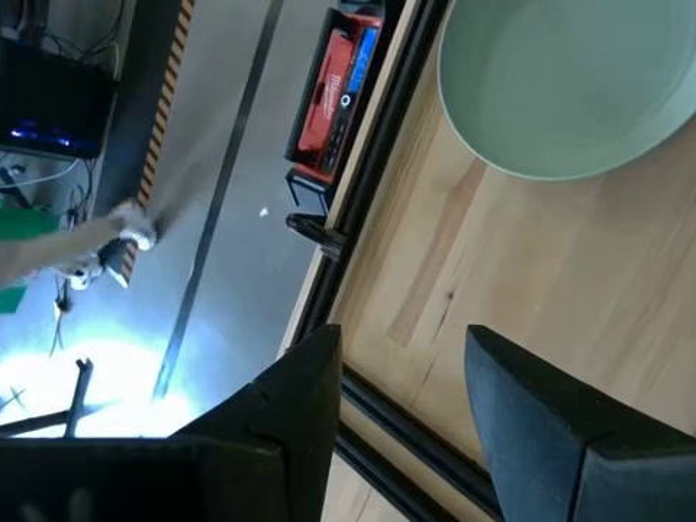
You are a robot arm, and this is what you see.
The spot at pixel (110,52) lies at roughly 265cm from the camera.
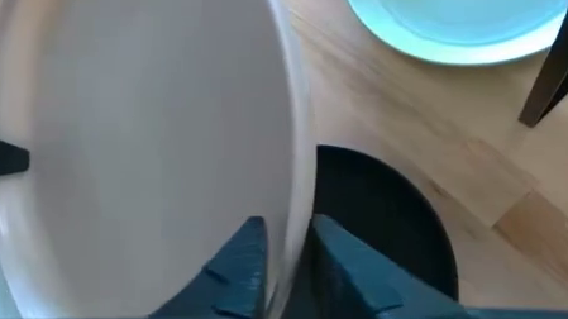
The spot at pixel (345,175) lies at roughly 33cm from the camera.
